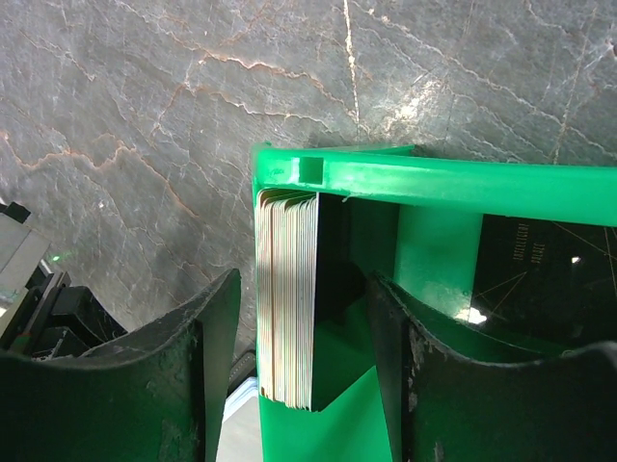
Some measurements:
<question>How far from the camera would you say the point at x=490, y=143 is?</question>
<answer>145mm.</answer>
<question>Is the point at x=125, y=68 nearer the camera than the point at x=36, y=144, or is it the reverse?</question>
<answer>The point at x=125, y=68.</answer>
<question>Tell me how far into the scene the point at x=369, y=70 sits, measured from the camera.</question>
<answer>162mm.</answer>
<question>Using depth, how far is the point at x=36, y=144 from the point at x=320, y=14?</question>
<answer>273mm.</answer>
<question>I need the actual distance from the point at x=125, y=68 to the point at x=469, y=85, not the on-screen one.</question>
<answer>206mm.</answer>
